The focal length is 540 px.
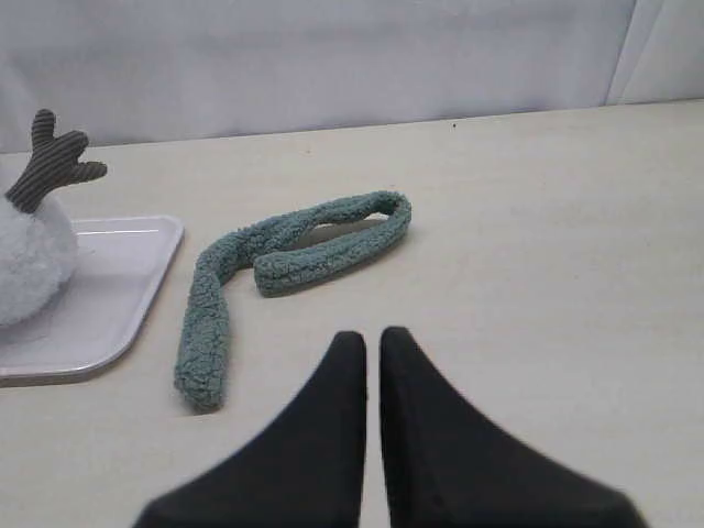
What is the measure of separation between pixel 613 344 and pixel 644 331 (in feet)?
0.090

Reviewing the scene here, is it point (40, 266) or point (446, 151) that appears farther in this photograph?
point (446, 151)

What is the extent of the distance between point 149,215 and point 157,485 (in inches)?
11.96

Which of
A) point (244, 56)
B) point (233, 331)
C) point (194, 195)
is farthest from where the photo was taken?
point (244, 56)

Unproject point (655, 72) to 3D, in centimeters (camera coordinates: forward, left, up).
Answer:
(68.9, -38.2, 21.4)

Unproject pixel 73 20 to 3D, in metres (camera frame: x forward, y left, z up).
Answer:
(0.613, 0.312, 0.249)

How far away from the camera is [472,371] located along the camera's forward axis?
0.352 metres

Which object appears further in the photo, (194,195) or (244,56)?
(244,56)

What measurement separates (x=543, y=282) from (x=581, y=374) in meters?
0.093

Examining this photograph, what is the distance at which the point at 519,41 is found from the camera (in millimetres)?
659

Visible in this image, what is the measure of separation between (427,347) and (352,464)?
1.027ft

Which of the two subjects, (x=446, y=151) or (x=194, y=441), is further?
(x=446, y=151)

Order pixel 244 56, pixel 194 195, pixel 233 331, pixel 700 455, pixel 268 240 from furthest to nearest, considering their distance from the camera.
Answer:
pixel 244 56 > pixel 194 195 > pixel 268 240 > pixel 233 331 > pixel 700 455

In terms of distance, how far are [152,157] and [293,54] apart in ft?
0.684

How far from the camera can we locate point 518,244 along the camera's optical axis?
46.4 cm

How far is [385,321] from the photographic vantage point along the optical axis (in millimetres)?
395

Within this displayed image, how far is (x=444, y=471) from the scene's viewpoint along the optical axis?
0.205 feet

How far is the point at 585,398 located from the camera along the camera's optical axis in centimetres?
33.1

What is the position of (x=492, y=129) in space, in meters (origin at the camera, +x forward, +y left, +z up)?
(0.668, -0.173, 0.139)

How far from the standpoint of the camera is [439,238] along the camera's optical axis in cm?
47.9

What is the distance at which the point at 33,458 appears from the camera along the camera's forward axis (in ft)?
1.037

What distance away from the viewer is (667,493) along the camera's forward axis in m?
0.281

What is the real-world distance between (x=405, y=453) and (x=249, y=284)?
377mm
